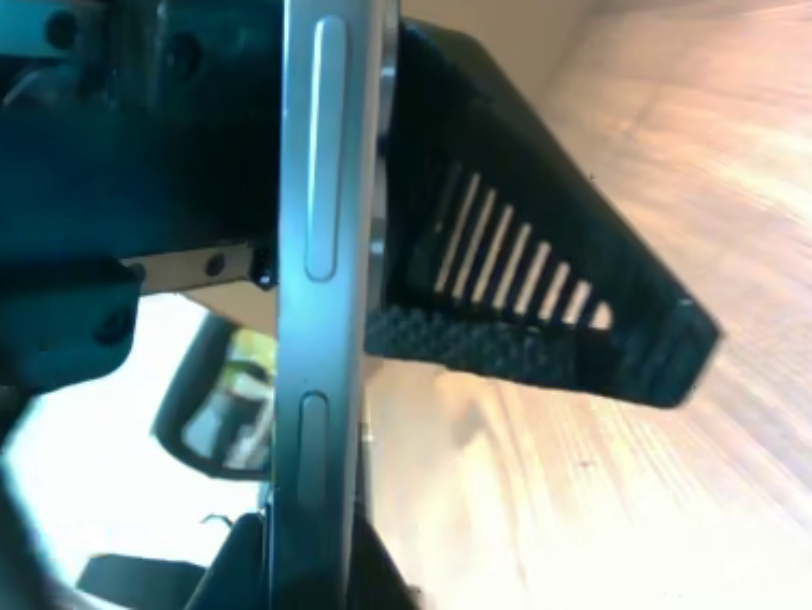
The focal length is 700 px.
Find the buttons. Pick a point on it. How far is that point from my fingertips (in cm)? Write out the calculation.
Where the fingertips would meet: at (306, 546), depth ≈ 9.5 cm
Buttons: at (326, 227), depth ≈ 6.2 cm
Ahead = object depth − fingertip depth = 6.2 − 9.5 = -3.3 cm
Right of the fingertips ≈ 0.2 cm
Down from the fingertips ≈ -4.0 cm
Straight-line distance = √(ahead² + right² + down²) = √((-3.3)² + 0.2² + (-4.0)²) = 5.2 cm
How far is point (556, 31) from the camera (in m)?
0.749
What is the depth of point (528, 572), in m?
0.407
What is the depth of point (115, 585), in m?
2.692
